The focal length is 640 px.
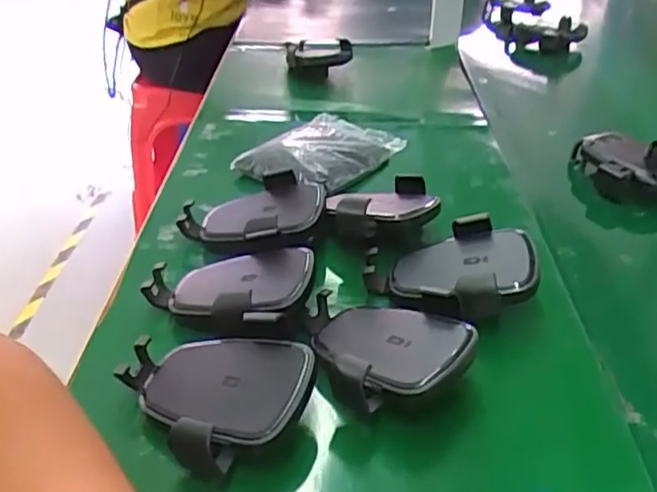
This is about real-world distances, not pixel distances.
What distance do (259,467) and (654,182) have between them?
18.03 inches

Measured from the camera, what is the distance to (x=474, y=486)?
1.124 ft

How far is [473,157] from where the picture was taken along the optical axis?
26.90 inches

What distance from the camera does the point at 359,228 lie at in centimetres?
49.9

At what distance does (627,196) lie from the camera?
0.619m

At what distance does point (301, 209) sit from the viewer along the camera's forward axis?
19.84 inches

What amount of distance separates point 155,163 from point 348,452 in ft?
4.281

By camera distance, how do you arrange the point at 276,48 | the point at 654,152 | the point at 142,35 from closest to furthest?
1. the point at 654,152
2. the point at 276,48
3. the point at 142,35

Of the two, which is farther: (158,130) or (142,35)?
(158,130)

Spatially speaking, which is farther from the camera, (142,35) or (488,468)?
(142,35)

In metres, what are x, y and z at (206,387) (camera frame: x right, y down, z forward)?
(-0.071, 0.082, 0.367)

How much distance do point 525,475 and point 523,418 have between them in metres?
0.042

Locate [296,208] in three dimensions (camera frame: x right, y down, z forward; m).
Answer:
(-0.025, -0.030, 0.505)

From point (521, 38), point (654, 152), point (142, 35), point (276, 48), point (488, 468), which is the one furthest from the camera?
point (142, 35)

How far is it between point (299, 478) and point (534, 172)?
0.635m

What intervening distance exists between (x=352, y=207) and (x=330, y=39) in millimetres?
531

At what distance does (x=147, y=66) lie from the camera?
1354 millimetres

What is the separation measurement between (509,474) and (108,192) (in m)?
1.650

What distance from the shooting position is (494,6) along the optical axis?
1415mm

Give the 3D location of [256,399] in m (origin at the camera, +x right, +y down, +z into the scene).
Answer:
(-0.039, 0.083, 0.344)

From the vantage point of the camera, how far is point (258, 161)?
600mm

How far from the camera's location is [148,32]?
120.4 cm

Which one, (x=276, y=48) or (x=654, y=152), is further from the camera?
(x=276, y=48)
